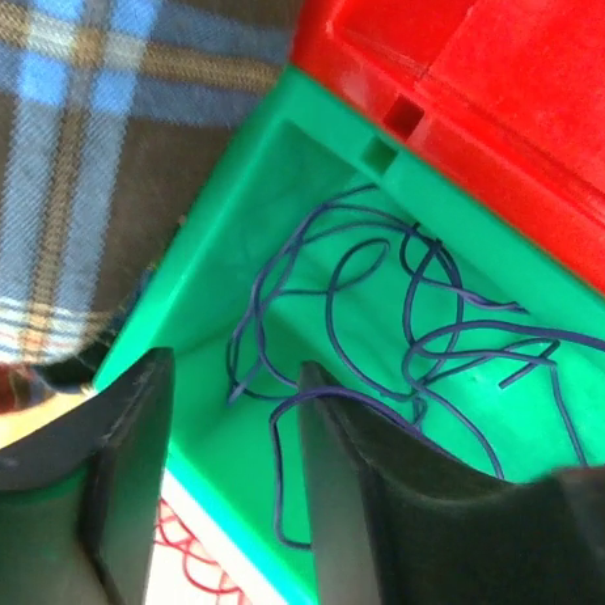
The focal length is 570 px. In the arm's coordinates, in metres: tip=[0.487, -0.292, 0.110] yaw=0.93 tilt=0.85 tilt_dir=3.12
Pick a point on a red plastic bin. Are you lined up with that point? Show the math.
Red plastic bin: pixel (579, 91)
Where the gripper would land, going straight down: (353, 310)
Offset right in the picture ≈ 0.065 m
Offset up in the picture ≈ 0.075 m
Picture right, in the arm's axes = (cos(yaw), sin(yaw)) = (cos(0.93), sin(0.93)) = (0.598, 0.802)
Picture up, in the arm's axes = (-sin(yaw), cos(yaw)) = (-0.802, 0.598)
Move = offset right * picture right + offset up * picture up = 0.065 * (0.598, 0.802) + 0.075 * (-0.802, 0.598) = (-0.021, 0.097) m
Goal = tip + move = (0.487, -0.292) + (-0.021, 0.097) = (0.466, -0.195) m
Length of the move = sqrt((-0.021)^2 + 0.097^2) = 0.099 m
Lined up (within 0.02 m)? 0.099 >= 0.02, so no
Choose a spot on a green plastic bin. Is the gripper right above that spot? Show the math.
Green plastic bin: pixel (228, 235)
Where the gripper would land, going straight down: (353, 310)
Offset right in the picture ≈ -0.011 m
Offset up in the picture ≈ 0.033 m
Picture right, in the arm's axes = (cos(yaw), sin(yaw)) = (cos(0.93), sin(0.93)) = (0.598, 0.802)
Picture up, in the arm's axes = (-sin(yaw), cos(yaw)) = (-0.802, 0.598)
Move = offset right * picture right + offset up * picture up = -0.011 * (0.598, 0.802) + 0.033 * (-0.802, 0.598) = (-0.033, 0.011) m
Goal = tip + move = (0.487, -0.292) + (-0.033, 0.011) = (0.454, -0.281) m
Length of the move = sqrt((-0.033)^2 + 0.011^2) = 0.035 m
Lined up (within 0.02 m)? 0.035 >= 0.02, so no
